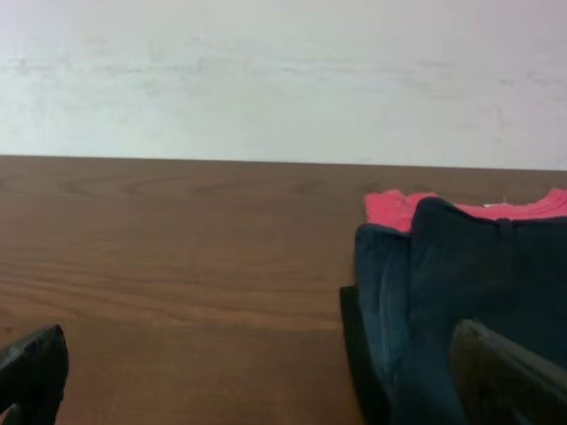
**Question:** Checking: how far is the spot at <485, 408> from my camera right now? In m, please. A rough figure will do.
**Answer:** 0.08 m

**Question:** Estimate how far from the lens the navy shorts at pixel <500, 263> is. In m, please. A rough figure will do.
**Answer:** 0.36 m

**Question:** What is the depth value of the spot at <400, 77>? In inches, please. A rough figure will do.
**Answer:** 21 in

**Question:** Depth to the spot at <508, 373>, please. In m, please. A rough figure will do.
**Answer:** 0.08 m

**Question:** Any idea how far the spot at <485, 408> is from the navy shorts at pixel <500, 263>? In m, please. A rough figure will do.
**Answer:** 0.31 m

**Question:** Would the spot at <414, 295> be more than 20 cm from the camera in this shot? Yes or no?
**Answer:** yes

